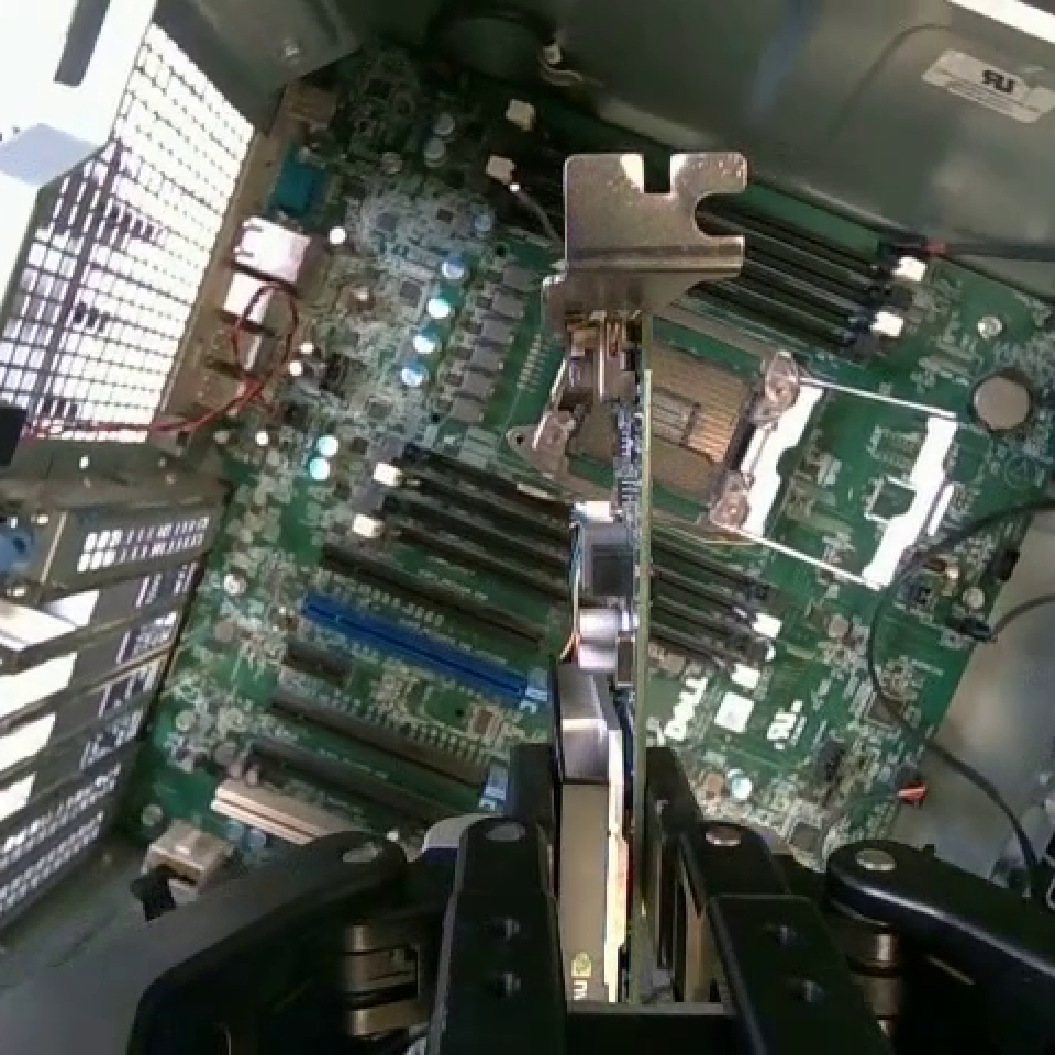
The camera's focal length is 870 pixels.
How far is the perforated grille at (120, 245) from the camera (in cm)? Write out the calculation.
Actual span ≈ 10.9 cm
Edge pixels: (55, 439), (185, 58)
Span in pixels = √((185 − 55)² + (439 − 58)²) = 403 px
Distance from the camera = focal length × actual span / span in pixels = 870 × 10.9 / 403 = 23.5 cm
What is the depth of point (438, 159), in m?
0.314
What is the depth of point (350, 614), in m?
0.328
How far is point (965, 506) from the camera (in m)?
0.320
